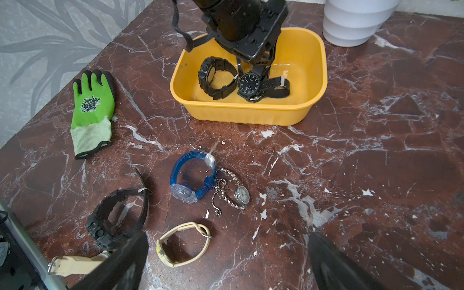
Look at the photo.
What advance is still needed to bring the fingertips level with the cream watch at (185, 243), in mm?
89 millimetres more.
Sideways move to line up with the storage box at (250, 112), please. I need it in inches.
Estimate: 1.4 inches right.
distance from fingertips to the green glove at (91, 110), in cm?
My estimate: 42.8 centimetres.
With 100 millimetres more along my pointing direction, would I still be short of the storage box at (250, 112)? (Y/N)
Y
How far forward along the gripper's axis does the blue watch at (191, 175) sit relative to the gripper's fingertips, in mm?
Approximately 163 millimetres.
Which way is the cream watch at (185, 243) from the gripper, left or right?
It's left for the cream watch at (185, 243).
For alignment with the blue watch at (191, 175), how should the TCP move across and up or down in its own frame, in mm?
The sideways and vertical offset from the gripper's axis to the blue watch at (191, 175) is 61 millimetres left and 78 millimetres down.
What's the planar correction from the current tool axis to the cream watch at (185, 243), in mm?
It's 61 millimetres left and 134 millimetres down in the gripper's frame.
